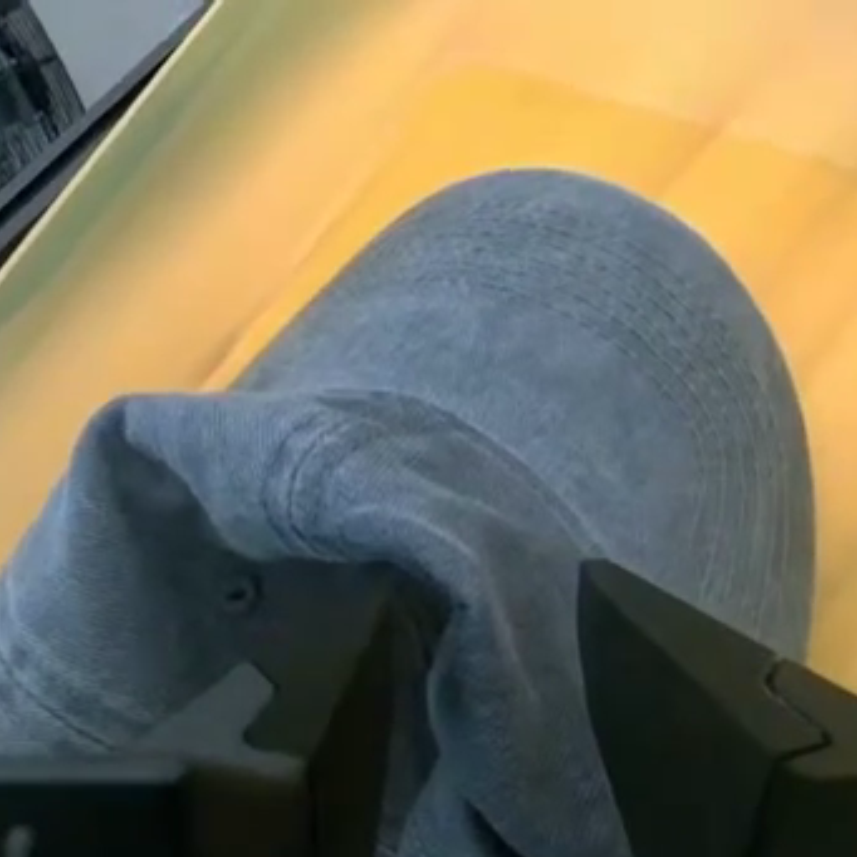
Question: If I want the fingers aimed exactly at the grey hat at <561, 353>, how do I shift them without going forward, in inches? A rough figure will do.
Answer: right by 1 and up by 1

